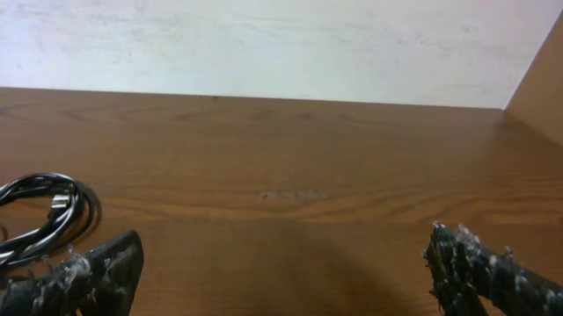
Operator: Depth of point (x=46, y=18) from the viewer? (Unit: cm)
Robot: 50.7
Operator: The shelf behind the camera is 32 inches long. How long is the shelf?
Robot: 32 inches.
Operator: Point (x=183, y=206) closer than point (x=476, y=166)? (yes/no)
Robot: yes
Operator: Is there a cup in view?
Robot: No, there is no cup in view.
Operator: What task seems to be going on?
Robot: It isn't clear, but the open gripper may be about to handle the bundled cable on the left.
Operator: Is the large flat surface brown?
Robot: Yes, the large flat surface is brown.
